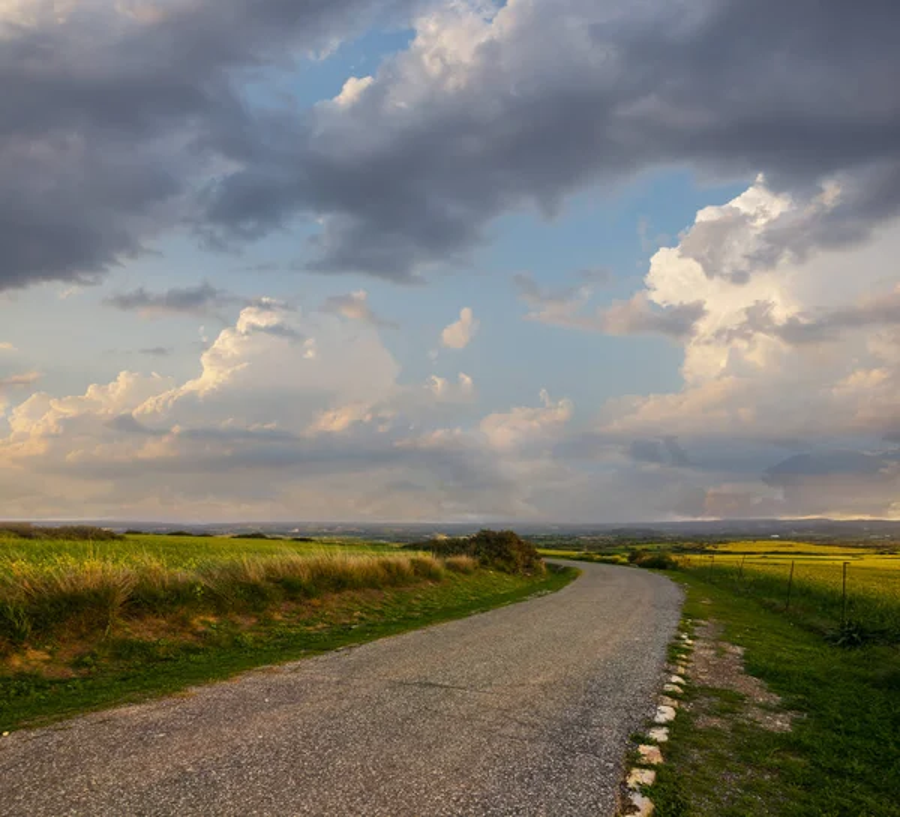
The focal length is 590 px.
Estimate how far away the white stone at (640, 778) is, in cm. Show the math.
Endpoints: (626, 778), (655, 778)
Physical size: about 32.7 cm
Size in the image = 655 - 626 = 29 px
Depth = focal length * physical size / size in the image = 590 * 32.7 / 29 = 665.3 cm
